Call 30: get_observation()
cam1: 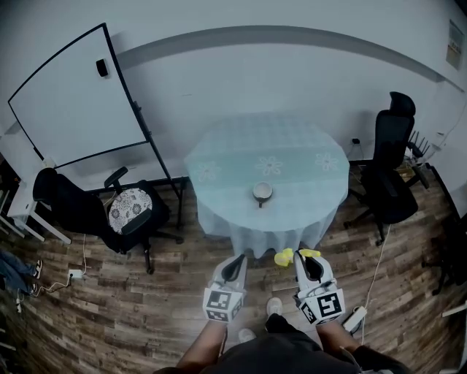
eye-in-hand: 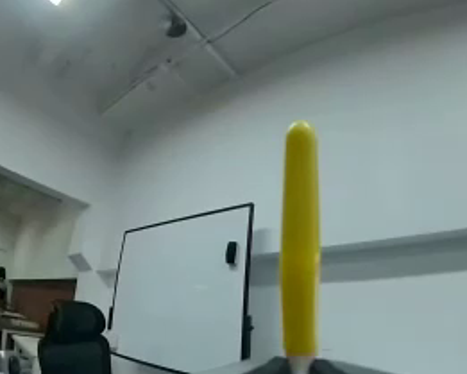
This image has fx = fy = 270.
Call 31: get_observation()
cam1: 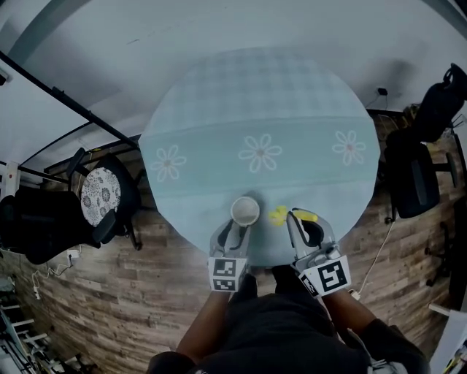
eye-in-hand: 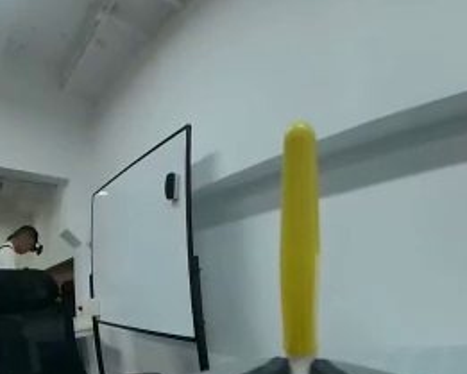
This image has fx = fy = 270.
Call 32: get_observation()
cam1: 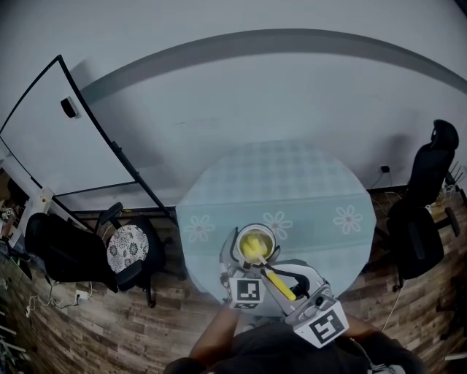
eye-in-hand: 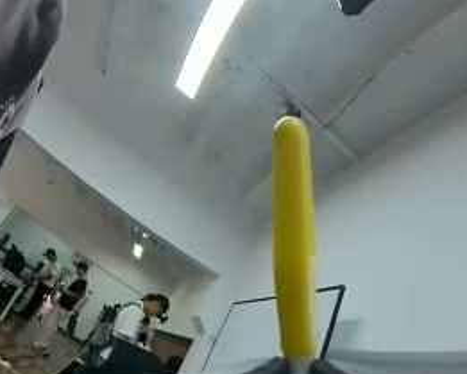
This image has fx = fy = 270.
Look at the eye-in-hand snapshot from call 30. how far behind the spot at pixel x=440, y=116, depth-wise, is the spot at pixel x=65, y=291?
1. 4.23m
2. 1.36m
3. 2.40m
3
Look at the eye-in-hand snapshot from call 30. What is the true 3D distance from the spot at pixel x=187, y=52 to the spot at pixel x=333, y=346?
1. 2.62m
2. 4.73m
1
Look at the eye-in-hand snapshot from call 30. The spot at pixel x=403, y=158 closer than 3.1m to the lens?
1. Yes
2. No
1
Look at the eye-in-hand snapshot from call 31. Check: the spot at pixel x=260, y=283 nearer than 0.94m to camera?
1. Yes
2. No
2
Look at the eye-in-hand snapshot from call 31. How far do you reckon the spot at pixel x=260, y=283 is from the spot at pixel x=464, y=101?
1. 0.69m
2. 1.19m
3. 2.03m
2
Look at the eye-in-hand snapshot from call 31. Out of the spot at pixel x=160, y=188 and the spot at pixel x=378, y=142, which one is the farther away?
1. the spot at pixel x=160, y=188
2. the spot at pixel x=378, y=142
1
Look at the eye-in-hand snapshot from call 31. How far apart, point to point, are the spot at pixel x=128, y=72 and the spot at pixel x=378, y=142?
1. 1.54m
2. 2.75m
2
